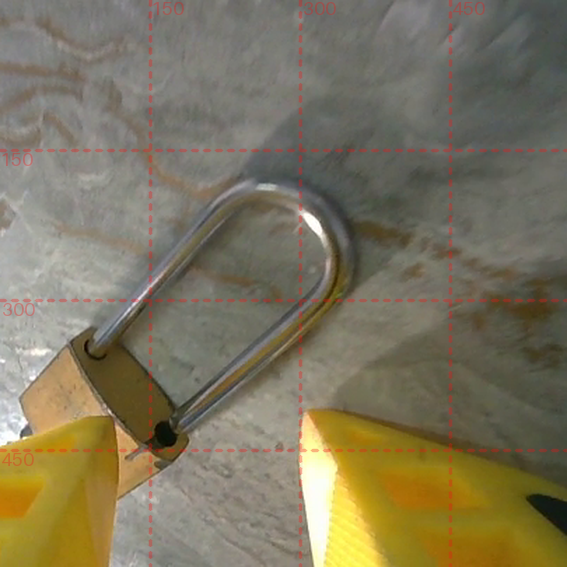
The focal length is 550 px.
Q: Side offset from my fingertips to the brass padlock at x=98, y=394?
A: Left by 0.021 meters.
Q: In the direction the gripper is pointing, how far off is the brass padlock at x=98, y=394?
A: 0.010 meters.
